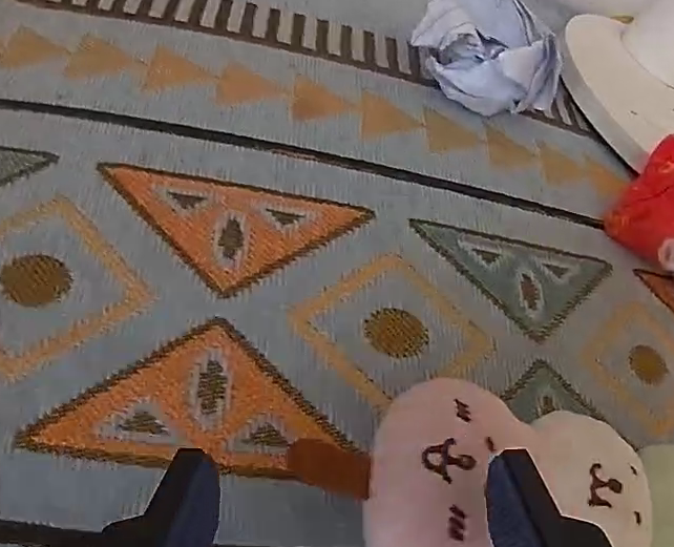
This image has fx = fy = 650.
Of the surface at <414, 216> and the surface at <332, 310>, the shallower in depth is the surface at <332, 310>.
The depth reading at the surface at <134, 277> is 16.4 centimetres.
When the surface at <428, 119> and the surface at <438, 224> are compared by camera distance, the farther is the surface at <428, 119>.
